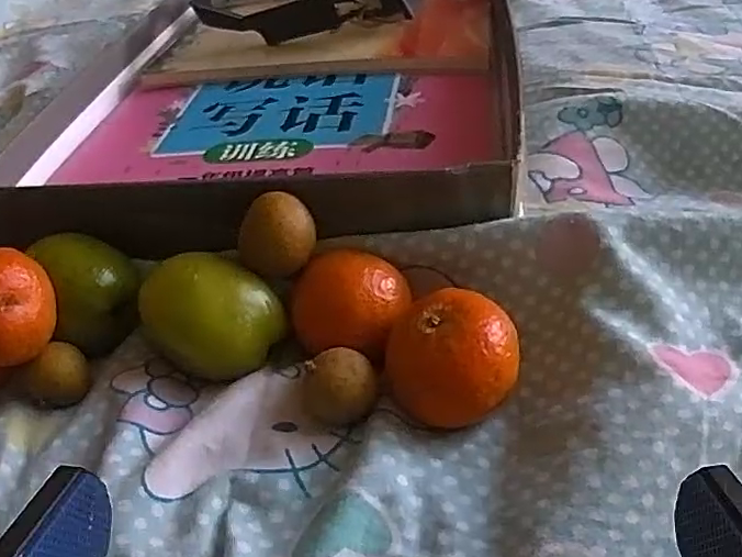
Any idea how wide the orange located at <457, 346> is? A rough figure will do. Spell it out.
forty millimetres
